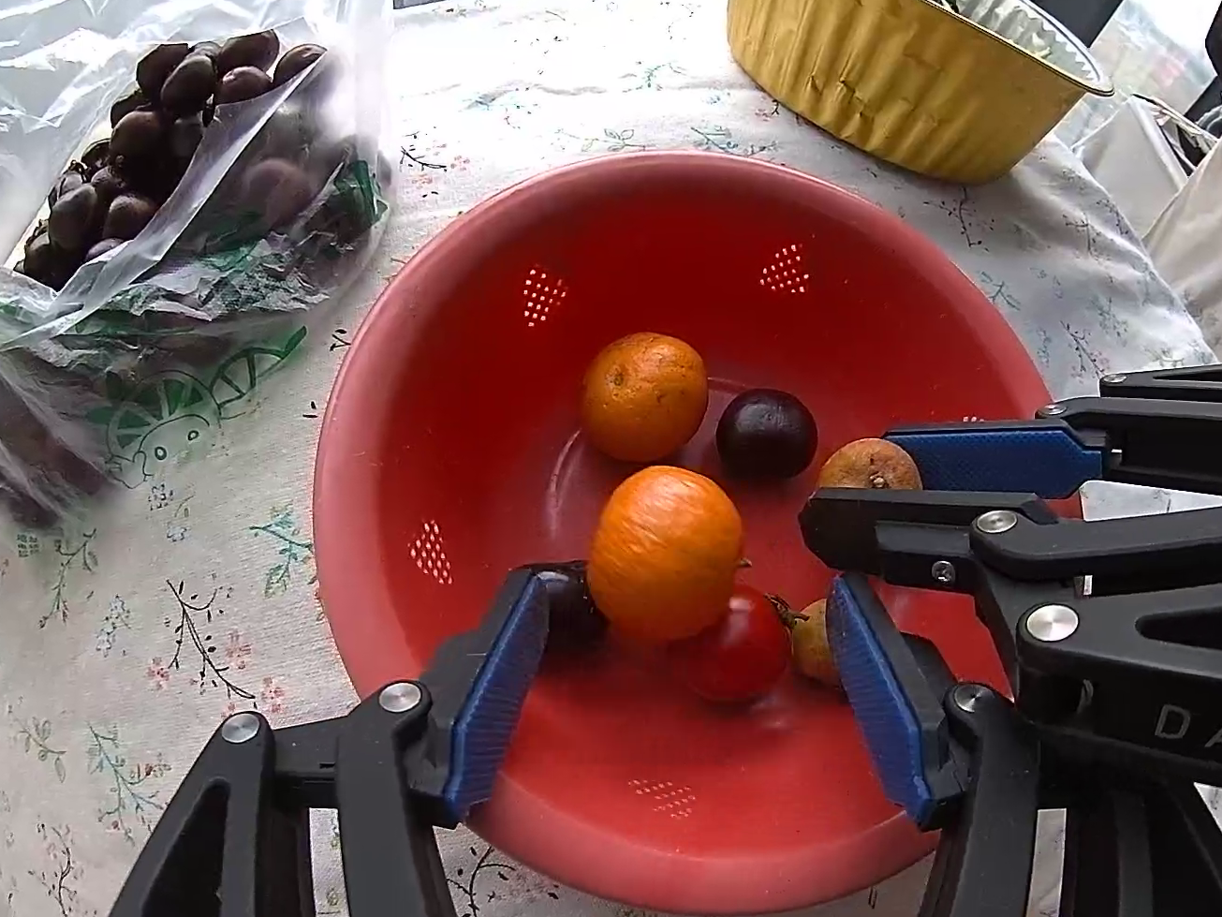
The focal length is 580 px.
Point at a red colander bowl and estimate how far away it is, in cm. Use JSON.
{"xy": [456, 472], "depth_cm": 14.0}
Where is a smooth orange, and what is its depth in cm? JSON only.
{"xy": [664, 553], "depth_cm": 11.8}
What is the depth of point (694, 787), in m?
0.122
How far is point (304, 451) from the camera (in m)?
0.156
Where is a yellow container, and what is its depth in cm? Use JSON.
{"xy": [939, 92], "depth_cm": 21.8}
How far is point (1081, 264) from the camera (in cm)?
28.2
